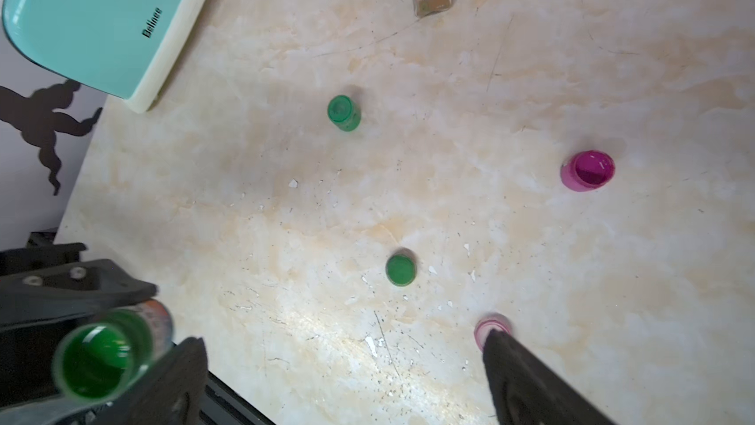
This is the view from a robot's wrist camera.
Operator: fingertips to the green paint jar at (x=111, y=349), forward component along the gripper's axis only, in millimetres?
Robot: 18
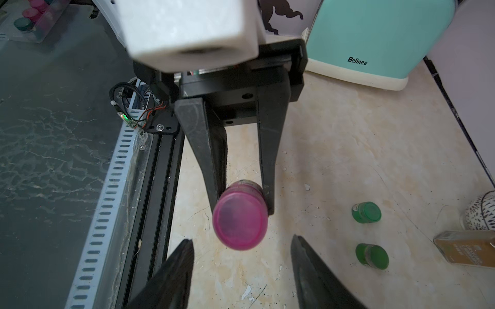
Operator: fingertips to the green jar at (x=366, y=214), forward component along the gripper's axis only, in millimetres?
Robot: 168
